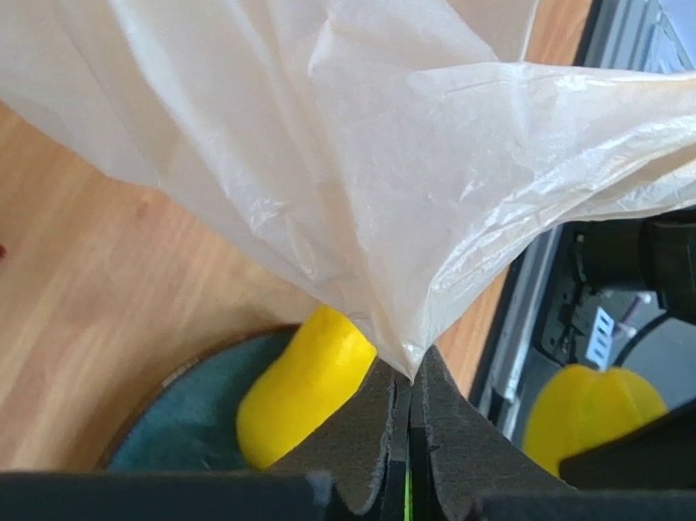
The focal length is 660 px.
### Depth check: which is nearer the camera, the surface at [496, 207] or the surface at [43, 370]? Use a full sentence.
Depth-wise, of the surface at [496, 207] and the surface at [43, 370], the nearer is the surface at [496, 207].

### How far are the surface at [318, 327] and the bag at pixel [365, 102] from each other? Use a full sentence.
A string stretched from the surface at [318, 327] to the bag at pixel [365, 102] would measure 19.9 centimeters.

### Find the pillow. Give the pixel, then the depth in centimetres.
I can't tell, because I don't see any pillow.

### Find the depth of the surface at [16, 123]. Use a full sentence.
The surface at [16, 123] appears at a camera distance of 27.7 centimeters.

